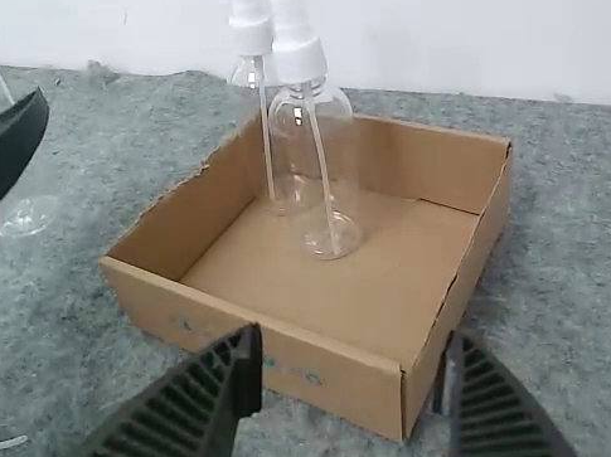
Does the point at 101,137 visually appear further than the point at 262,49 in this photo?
Yes

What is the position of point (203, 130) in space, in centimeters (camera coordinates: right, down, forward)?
(-10.1, -9.7, 56.0)

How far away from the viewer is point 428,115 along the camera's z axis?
53.1 centimetres

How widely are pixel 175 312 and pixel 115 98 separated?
383 mm

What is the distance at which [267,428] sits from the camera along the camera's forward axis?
0.305 meters

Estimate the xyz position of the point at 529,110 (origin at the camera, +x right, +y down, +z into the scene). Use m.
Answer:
(0.202, -0.107, 0.511)

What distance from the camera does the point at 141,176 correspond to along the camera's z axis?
512 millimetres

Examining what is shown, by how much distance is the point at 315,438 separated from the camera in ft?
0.982

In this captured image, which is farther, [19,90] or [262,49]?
[19,90]

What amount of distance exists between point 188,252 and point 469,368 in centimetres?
31.6

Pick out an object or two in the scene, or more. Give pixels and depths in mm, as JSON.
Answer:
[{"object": "box", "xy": [451, 290], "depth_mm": 302}]

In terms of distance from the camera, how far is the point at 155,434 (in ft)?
0.296

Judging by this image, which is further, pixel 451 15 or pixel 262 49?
pixel 451 15

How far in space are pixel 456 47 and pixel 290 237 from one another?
260mm

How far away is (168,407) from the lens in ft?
0.317

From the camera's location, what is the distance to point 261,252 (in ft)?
1.391

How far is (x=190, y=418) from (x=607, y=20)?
0.510 metres

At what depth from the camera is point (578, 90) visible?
52.5 cm
